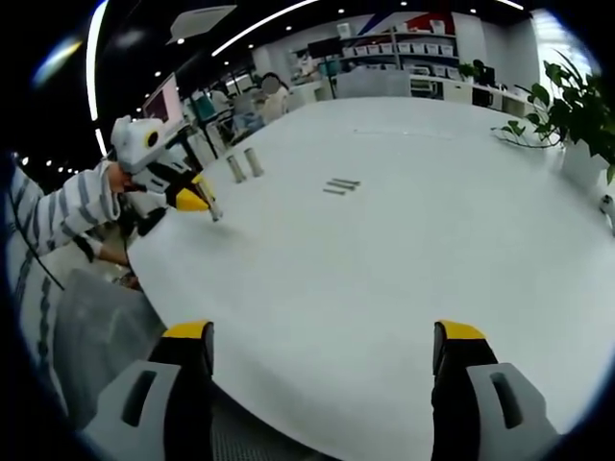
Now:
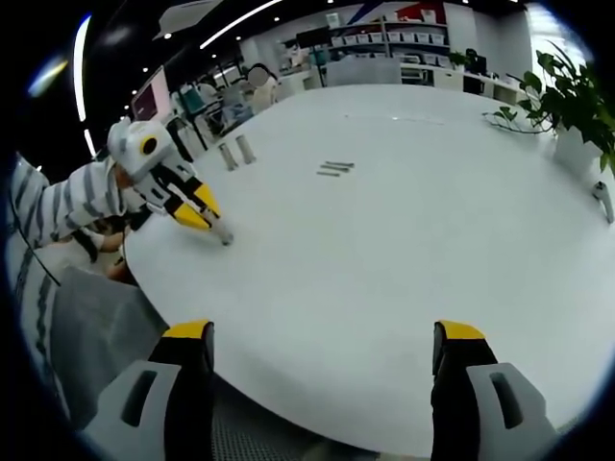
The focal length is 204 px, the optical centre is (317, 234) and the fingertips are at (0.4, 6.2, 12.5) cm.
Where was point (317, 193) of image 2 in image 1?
[322, 210]
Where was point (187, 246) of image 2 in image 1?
[192, 254]
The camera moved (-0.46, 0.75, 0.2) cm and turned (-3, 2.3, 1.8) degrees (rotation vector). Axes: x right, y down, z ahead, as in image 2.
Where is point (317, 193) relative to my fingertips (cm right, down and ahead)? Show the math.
In image 1: (322, 210)
Lens distortion: small
Corrected for the turn = (322, 210) rotated by (3, -2.3, -1.8) degrees = (313, 199)
Shift in y = 199 − 193 = 6 px, too small to triangulate
Estimated depth ≈ 27.9 cm
Right of the camera ≈ 0.0 cm
Down from the camera ≈ -5.8 cm
Offset = (right, down, depth) − fingertips = (0.0, -5.8, 27.9) − (0.4, 6.2, 12.5) = (-0.4, -12.0, 15.4) cm
Between the fingers? no
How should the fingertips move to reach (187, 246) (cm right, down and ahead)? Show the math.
In image 1: (192, 254)
Lens distortion: too large to triangulate
Estimated depth ≈ 27.8 cm
Right of the camera ≈ -20.7 cm
Down from the camera ≈ 1.8 cm
Offset = (right, down, depth) − fingertips = (-20.7, 1.8, 27.8) − (0.4, 6.2, 12.5) = (-21.1, -4.4, 15.3) cm
Between the fingers? no
